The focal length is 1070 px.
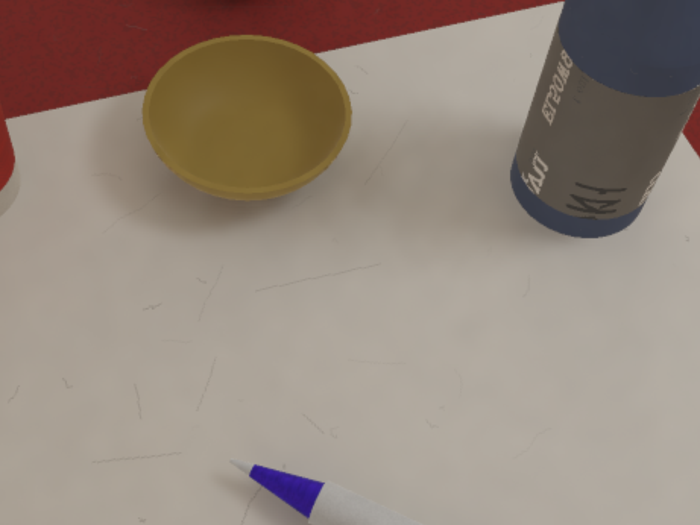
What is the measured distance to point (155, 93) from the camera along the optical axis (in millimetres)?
495

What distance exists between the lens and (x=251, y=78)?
52.5 cm

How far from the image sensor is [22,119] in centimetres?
51.4

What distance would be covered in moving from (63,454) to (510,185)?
0.790 ft

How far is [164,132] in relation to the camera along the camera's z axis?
0.497m

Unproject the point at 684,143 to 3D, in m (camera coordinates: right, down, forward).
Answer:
(0.167, -0.060, 0.538)

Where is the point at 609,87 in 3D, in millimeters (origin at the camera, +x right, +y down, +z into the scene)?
(102, -69, 422)

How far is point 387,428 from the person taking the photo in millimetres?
439

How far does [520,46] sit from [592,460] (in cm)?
23.4

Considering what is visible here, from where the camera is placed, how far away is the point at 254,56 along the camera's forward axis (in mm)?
521

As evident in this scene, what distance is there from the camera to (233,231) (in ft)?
1.599

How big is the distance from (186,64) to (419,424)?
8.07 inches

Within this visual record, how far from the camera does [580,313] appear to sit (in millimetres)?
478

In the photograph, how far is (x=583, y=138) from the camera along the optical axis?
449 mm

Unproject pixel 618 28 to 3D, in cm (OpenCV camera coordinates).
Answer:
(10.1, -8.8, 40.6)
